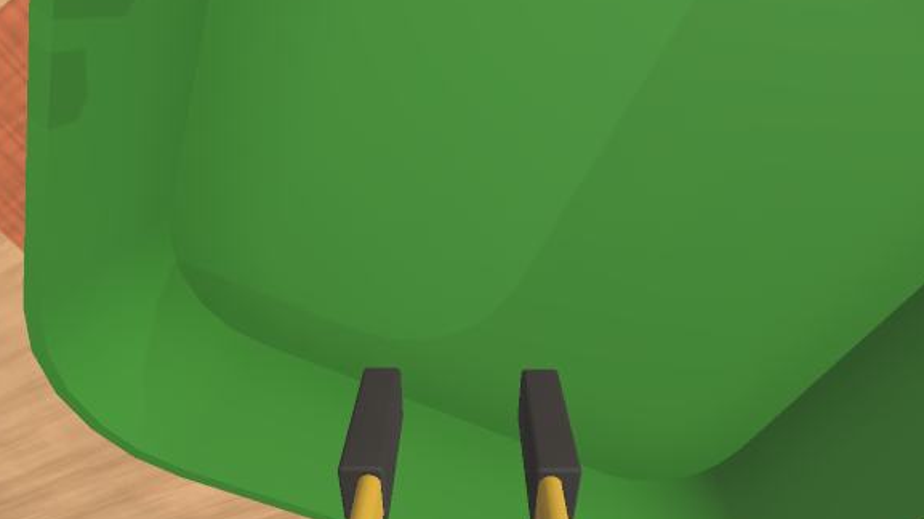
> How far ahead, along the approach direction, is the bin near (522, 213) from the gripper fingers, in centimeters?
Approximately 9.3 centimetres.
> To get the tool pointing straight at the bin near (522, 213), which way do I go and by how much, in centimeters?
2.1 centimetres right and 0.5 centimetres up should do it.
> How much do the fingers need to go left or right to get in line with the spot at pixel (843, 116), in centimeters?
Should be 12.0 centimetres right.
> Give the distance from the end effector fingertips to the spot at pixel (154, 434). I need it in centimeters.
About 11.8 centimetres straight-line.
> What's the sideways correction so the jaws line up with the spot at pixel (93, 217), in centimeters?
That's 10.1 centimetres left.
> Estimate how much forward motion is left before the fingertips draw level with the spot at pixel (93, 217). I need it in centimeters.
5.0 centimetres from the fingertips.
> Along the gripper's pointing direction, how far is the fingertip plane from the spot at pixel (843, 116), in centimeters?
8.7 centimetres in the pointing direction.
